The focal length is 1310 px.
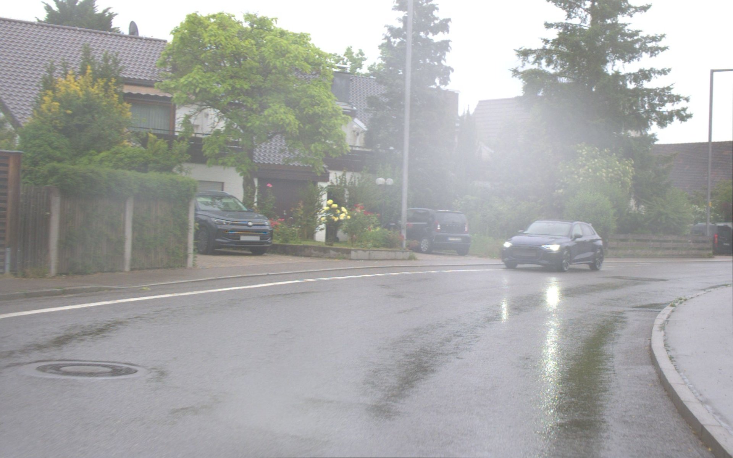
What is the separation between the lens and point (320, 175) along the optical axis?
40.2m

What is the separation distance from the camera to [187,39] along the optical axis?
134 feet

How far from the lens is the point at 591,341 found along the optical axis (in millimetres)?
15567

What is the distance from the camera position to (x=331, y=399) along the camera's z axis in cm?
1010

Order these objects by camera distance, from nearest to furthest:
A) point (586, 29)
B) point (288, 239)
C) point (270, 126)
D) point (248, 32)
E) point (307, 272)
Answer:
point (307, 272) → point (288, 239) → point (270, 126) → point (248, 32) → point (586, 29)

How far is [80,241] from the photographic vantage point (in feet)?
77.1

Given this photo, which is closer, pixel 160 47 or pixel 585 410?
pixel 585 410

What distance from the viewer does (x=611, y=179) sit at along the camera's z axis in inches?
2044

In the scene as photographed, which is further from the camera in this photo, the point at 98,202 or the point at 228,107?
the point at 228,107

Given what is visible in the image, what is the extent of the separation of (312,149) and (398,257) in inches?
181

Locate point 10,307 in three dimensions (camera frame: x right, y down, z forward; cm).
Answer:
(-449, 105, 1663)

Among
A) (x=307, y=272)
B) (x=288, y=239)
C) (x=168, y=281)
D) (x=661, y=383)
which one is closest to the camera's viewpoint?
(x=661, y=383)

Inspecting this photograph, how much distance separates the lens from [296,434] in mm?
8531

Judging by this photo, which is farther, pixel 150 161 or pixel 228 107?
pixel 228 107

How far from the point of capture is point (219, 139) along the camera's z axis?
4083 cm

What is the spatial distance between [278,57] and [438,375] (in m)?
27.2

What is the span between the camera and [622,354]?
14.5m

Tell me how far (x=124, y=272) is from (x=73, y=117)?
23.4 feet

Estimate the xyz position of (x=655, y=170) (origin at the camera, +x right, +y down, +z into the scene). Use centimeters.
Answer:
(1241, -226, 5571)

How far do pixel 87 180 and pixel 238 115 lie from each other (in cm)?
1635

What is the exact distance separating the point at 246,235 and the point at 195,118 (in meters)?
6.06

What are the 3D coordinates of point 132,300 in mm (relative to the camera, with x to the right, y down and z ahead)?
(-3275, 1077, 18471)

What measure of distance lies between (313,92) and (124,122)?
9.47 metres
